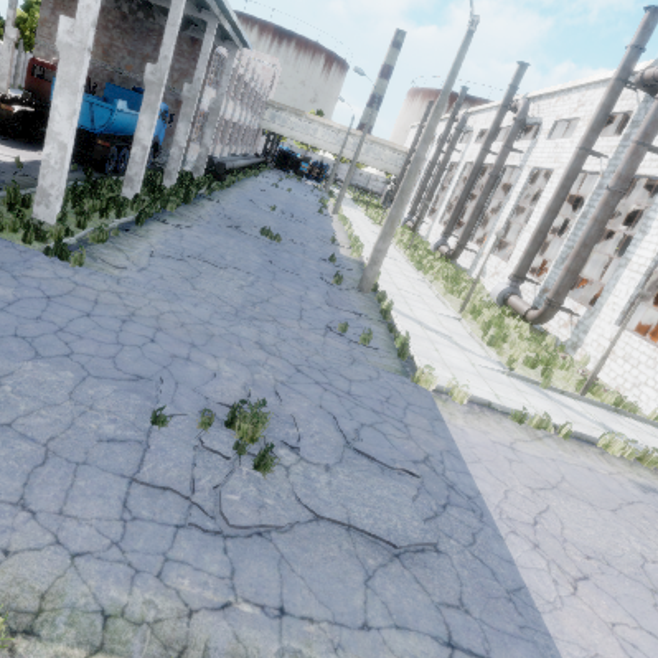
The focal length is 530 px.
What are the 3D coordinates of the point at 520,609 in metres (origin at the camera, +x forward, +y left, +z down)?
(6.31, -2.10, 3.17)

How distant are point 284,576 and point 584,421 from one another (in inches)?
440

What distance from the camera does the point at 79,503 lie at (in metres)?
4.97

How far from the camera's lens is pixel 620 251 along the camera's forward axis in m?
52.3

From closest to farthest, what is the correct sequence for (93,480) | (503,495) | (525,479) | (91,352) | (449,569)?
(93,480)
(449,569)
(91,352)
(503,495)
(525,479)

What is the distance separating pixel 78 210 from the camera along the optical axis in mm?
14734

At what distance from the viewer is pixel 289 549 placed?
563 cm

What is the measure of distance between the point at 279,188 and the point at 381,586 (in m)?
44.3

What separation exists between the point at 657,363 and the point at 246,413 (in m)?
14.9

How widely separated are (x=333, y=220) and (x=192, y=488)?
33.6 m

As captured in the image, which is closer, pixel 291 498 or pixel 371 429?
pixel 291 498

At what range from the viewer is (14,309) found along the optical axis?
8.09m

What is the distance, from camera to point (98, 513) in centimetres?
496

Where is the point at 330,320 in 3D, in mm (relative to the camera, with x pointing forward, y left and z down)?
(14253, 49, -217)

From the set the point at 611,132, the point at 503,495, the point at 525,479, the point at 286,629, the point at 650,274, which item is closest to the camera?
the point at 286,629

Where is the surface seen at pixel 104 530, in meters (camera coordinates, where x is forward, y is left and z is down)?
(4.81, 2.17, 1.94)

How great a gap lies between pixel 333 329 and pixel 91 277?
5943 mm

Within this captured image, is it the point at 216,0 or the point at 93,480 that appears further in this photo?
the point at 216,0

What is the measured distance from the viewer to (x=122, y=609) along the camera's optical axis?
4.16 metres

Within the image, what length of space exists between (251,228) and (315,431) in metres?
16.5

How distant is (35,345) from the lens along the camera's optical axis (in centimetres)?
734

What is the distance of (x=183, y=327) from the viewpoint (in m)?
10.1

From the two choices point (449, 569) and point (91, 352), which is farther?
point (91, 352)
